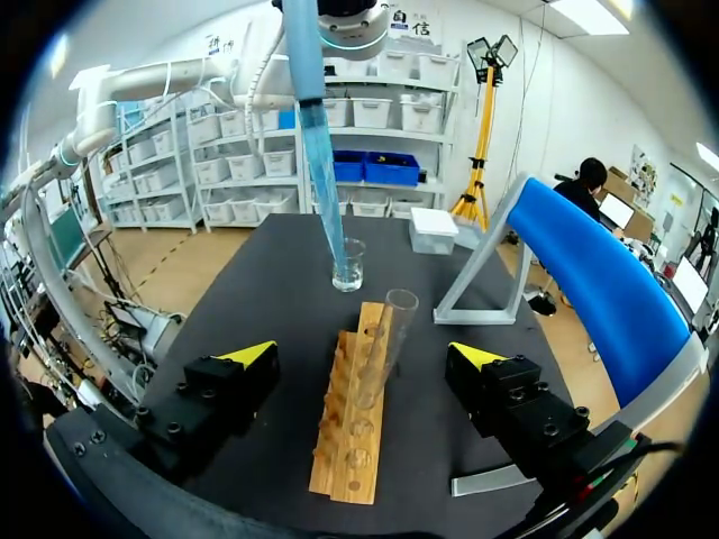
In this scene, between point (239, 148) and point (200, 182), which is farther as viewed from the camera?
point (239, 148)

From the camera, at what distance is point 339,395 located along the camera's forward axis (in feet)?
0.87

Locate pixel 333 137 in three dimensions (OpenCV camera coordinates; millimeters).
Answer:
(-304, -1209, 2071)

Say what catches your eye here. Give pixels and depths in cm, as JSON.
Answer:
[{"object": "tube", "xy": [388, 331], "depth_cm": 14.4}]

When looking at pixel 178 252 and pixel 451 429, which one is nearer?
pixel 451 429

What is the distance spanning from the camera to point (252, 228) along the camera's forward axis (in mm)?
2225

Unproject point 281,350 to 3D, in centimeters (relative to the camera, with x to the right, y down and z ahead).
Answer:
(-12.7, 13.6, 33.0)

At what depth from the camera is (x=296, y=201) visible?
6.961 feet

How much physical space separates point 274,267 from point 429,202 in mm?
2060

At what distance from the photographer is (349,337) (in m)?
0.34

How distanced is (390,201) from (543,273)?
1.63 metres

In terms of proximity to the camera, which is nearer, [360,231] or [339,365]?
[339,365]

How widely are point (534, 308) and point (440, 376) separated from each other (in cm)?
160.4

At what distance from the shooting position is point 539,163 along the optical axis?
193.8cm

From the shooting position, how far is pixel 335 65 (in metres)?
1.32

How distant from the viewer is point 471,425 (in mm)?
233

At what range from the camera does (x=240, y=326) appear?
0.36 m

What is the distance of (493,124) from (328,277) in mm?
2338
